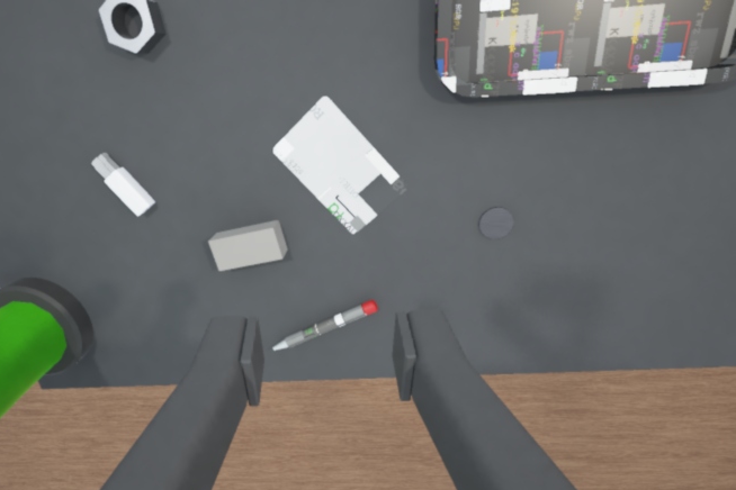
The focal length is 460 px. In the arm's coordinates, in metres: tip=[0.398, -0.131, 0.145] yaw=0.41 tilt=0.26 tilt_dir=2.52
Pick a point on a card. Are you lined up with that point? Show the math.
Card: at (339, 165)
Where the gripper would land: (366, 159)
Error right in the picture: about -0.019 m
Error up in the picture: about -0.005 m
Picture right, in the arm's axes = (cos(yaw), sin(yaw)) = (cos(0.41), sin(0.41)) = (0.917, 0.399)
Picture up, in the arm's axes = (-sin(yaw), cos(yaw)) = (-0.399, 0.917)
Move = error right * picture right + error up * picture up = -0.019 * (0.917, 0.399) + (-0.005) * (-0.399, 0.917) = (-0.015, -0.012) m
Target = tip + move = (0.398, -0.131) + (-0.015, -0.012) = (0.383, -0.143) m
Distance to move = sqrt((-0.015)^2 + (-0.012)^2) = 0.019 m
Lined up (within 0.02 m)? 0.019 < 0.02, so yes
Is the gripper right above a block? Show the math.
Block: at (248, 245)
Where the gripper would land: (366, 159)
Error right in the picture: about -0.086 m
Error up in the picture: about -0.060 m
Picture right, in the arm's axes = (cos(yaw), sin(yaw)) = (cos(0.41), sin(0.41)) = (0.917, 0.399)
Picture up, in the arm's axes = (-sin(yaw), cos(yaw)) = (-0.399, 0.917)
Move = error right * picture right + error up * picture up = -0.086 * (0.917, 0.399) + (-0.060) * (-0.399, 0.917) = (-0.055, -0.089) m
Target = tip + move = (0.398, -0.131) + (-0.055, -0.089) = (0.343, -0.220) m
Distance to move = sqrt((-0.055)^2 + (-0.089)^2) = 0.105 m
Lined up (within 0.02 m)? 0.105 >= 0.02, so no
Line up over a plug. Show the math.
Plug: at (123, 184)
Where the gripper would land: (366, 159)
Error right in the picture: about -0.180 m
Error up in the picture: about -0.017 m
Picture right, in the arm's axes = (cos(yaw), sin(yaw)) = (cos(0.41), sin(0.41)) = (0.917, 0.399)
Picture up, in the arm's axes = (-sin(yaw), cos(yaw)) = (-0.399, 0.917)
Move = error right * picture right + error up * picture up = -0.180 * (0.917, 0.399) + (-0.017) * (-0.399, 0.917) = (-0.158, -0.087) m
Target = tip + move = (0.398, -0.131) + (-0.158, -0.087) = (0.240, -0.218) m
Distance to move = sqrt((-0.158)^2 + (-0.087)^2) = 0.180 m
Lined up to begin with (within 0.02 m)? 0.180 >= 0.02, so no
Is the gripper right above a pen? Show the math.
Pen: at (328, 325)
Where the gripper would land: (366, 159)
Error right in the picture: about -0.030 m
Error up in the picture: about -0.131 m
Picture right, in the arm's axes = (cos(yaw), sin(yaw)) = (cos(0.41), sin(0.41)) = (0.917, 0.399)
Picture up, in the arm's axes = (-sin(yaw), cos(yaw)) = (-0.399, 0.917)
Move = error right * picture right + error up * picture up = -0.030 * (0.917, 0.399) + (-0.131) * (-0.399, 0.917) = (0.025, -0.132) m
Target = tip + move = (0.398, -0.131) + (0.025, -0.132) = (0.423, -0.263) m
Distance to move = sqrt(0.025^2 + (-0.132)^2) = 0.134 m
Lined up (within 0.02 m)? 0.134 >= 0.02, so no
